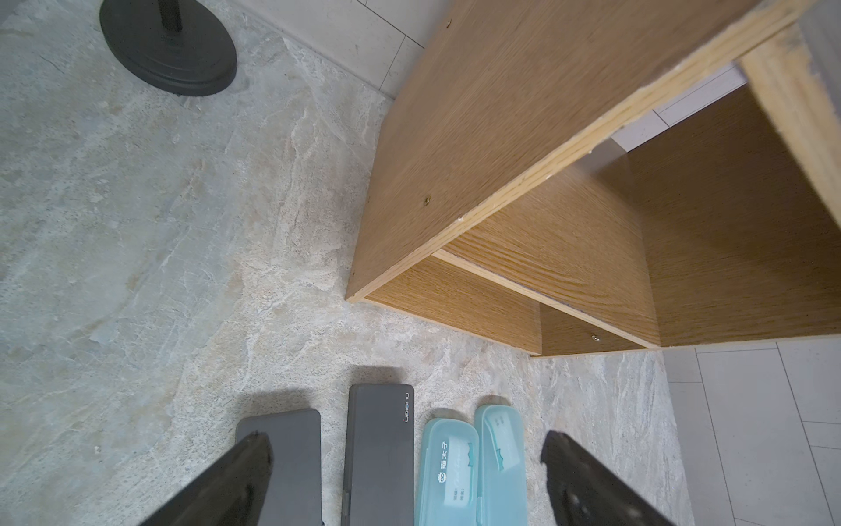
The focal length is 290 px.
- the round black stand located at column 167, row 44 left-right relation to gripper: Left.
- fingertips to the round black stand along approach axis: 29.5 centimetres.
